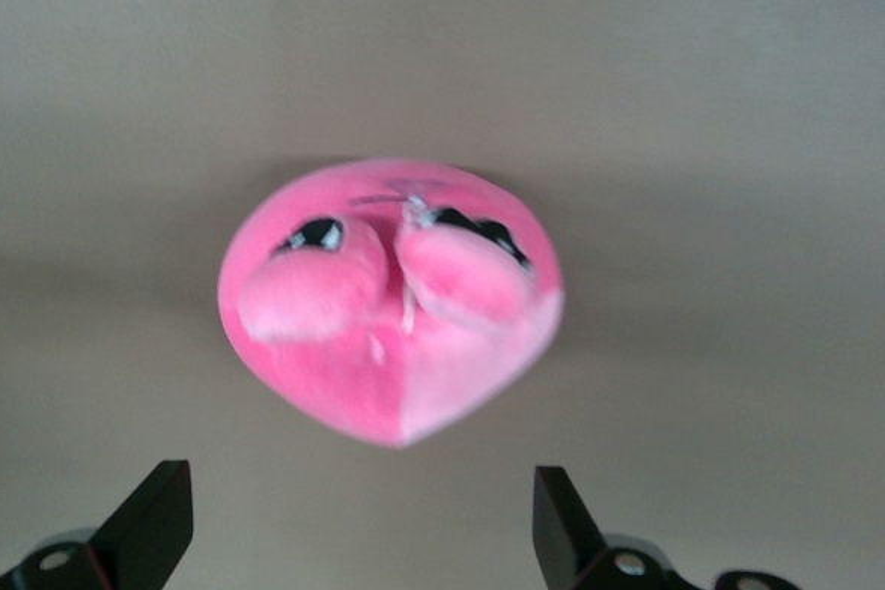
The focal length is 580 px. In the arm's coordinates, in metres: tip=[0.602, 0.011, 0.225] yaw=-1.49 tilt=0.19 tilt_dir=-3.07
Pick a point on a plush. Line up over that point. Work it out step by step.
Plush: pixel (422, 325)
Spot straight below the gripper: (380, 342)
Error right in the picture ~ 0.019 m
Error up in the picture ~ 0.010 m
Picture right, in the arm's axes = (cos(yaw), sin(yaw)) = (cos(-1.49), sin(-1.49)) = (0.081, -0.997)
Picture up, in the arm's axes = (-sin(yaw), cos(yaw)) = (0.997, 0.081)
Move = error right * picture right + error up * picture up = 0.019 * (0.081, -0.997) + 0.010 * (0.997, 0.081) = (0.012, -0.018) m
Goal = tip + move = (0.602, 0.011) + (0.012, -0.018) = (0.614, -0.007) m
Distance to move = sqrt(0.012**2 + (-0.018)**2) = 0.022 m
Lined up before the move (within 0.02 m)? 0.022 >= 0.02, so no
